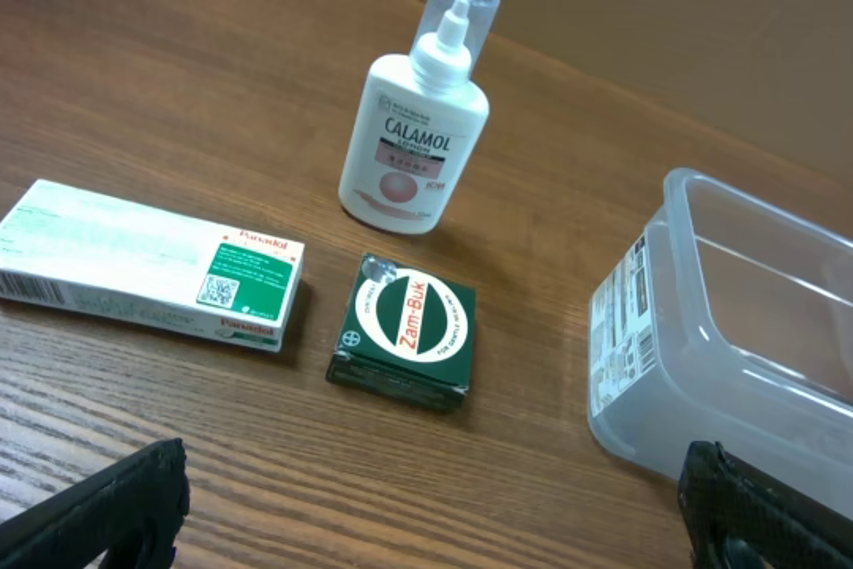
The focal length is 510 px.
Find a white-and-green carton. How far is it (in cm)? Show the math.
Position in the image: (90, 253)
Opposite edges: (124, 320), (146, 207)
Size in the image = sqrt((146 - 124)^2 + (320 - 207)^2) = 115 px
True size: about 5.1 cm
Distance = focal length * true size / size in the image = 510 * 5.1 / 115 = 22.6 cm
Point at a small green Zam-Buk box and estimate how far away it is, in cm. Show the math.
Position in the image: (402, 350)
Opposite edges: (346, 316), (471, 354)
Size in the image = sqrt((471 - 346)^2 + (354 - 316)^2) = 131 px
True size: about 6.0 cm
Distance = focal length * true size / size in the image = 510 * 6.0 / 131 = 23.4 cm
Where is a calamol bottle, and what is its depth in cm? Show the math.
Position in the image: (424, 108)
Opposite edges: (364, 95), (483, 126)
Size in the image = sqrt((483 - 364)^2 + (126 - 95)^2) = 123 px
True size: about 6.1 cm
Distance = focal length * true size / size in the image = 510 * 6.1 / 123 = 25.3 cm
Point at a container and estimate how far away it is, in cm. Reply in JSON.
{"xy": [760, 323], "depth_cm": 32.5}
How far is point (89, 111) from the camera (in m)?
0.293
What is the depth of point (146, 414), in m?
0.202
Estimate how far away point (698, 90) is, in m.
0.566
